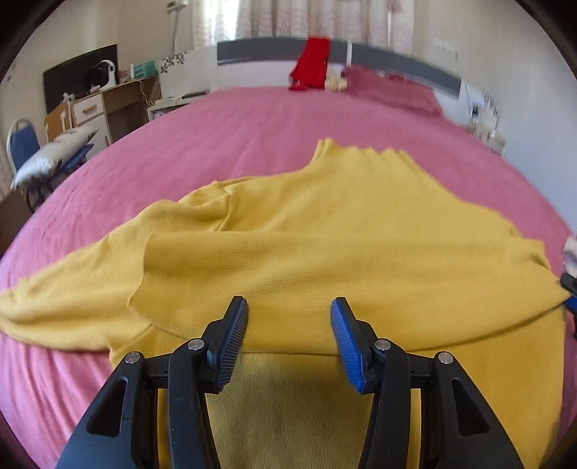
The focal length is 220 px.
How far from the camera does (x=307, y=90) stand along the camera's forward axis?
40.65 inches

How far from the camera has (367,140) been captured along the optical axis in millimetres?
381

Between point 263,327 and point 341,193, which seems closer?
point 263,327

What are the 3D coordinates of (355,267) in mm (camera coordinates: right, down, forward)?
(45, 14, 142)

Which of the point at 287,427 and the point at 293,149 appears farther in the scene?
the point at 293,149

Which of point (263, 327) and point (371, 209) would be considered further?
point (371, 209)

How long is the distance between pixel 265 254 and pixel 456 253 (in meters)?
0.17

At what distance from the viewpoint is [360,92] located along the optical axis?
1.00 metres

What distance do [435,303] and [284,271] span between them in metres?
0.11

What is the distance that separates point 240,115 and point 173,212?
0.48m

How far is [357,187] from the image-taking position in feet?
0.76

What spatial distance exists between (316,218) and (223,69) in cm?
160.5

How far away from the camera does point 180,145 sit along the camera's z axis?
36.6cm

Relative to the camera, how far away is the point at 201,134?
40.5 centimetres

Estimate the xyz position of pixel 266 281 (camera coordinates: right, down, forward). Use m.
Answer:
(-0.013, 0.022, 0.135)

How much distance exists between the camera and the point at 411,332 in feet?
0.37

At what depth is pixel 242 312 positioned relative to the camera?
103mm

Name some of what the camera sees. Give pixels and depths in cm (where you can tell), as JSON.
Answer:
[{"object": "pink bed", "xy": [234, 126], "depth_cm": 43.7}, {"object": "pink pillow", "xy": [393, 87], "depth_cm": 97.8}, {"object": "yellow knit sweater", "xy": [325, 235]}, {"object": "blue chair", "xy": [25, 144]}, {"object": "desk", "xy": [108, 105]}, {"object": "grey headboard", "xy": [397, 58]}]
